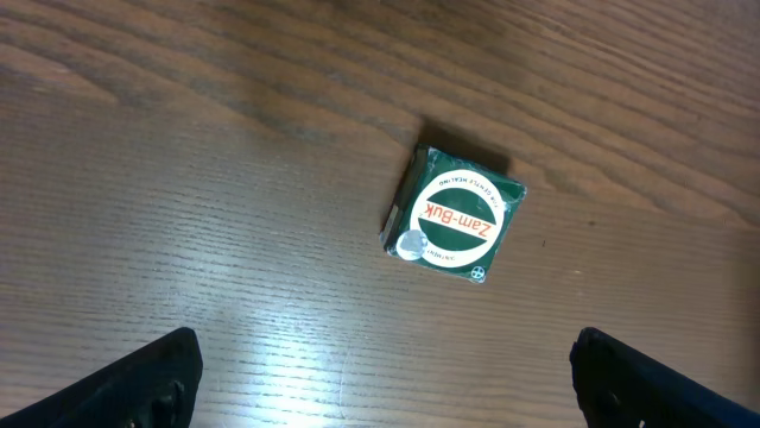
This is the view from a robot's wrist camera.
The straight-line distance between the gripper tips and the green pack is 12.9 centimetres.
